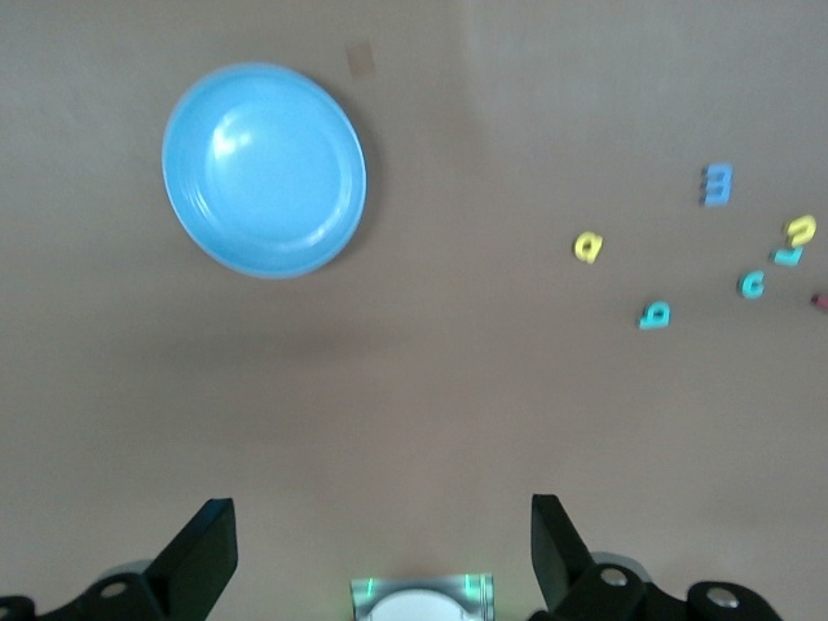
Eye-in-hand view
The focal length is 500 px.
teleop here, will the blue plate fit between the pads at 0.1 m open? Reply YES or NO. NO
Let me know the depth of the blue plate. I need it in m. Number only. 0.500
